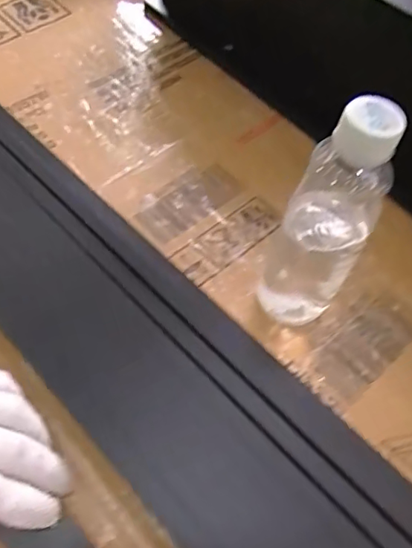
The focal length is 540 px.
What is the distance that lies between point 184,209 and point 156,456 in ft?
0.690

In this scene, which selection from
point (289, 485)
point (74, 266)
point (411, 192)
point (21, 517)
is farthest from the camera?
point (411, 192)

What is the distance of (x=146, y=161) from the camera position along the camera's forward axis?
0.496 m

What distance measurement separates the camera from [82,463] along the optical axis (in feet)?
1.154

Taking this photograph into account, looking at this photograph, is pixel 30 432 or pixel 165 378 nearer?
pixel 30 432

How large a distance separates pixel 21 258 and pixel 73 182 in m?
0.078

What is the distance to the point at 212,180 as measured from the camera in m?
0.491

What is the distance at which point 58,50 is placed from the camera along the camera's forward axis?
569mm

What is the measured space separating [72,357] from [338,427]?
0.195 metres

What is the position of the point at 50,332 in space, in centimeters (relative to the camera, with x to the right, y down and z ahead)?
(-12.2, 4.5, 41.6)

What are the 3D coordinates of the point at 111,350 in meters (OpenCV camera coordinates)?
(-0.069, 0.056, 0.393)

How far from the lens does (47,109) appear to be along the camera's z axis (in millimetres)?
524

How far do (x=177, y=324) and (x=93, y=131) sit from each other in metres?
0.237

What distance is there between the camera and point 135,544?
1.072 feet

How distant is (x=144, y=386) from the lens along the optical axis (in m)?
0.379

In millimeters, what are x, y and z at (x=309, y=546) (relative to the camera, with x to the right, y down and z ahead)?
(60, 159, 319)

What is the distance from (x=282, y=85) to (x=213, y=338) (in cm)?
31.4

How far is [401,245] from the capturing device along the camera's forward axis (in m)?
0.458

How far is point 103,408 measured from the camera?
0.381 m

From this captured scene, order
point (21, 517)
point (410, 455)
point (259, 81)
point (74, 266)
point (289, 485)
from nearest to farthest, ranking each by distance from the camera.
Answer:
point (21, 517) → point (289, 485) → point (410, 455) → point (74, 266) → point (259, 81)

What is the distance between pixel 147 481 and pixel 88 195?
0.696 ft

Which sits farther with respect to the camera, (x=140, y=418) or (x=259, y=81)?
(x=259, y=81)

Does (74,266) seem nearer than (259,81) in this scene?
Yes
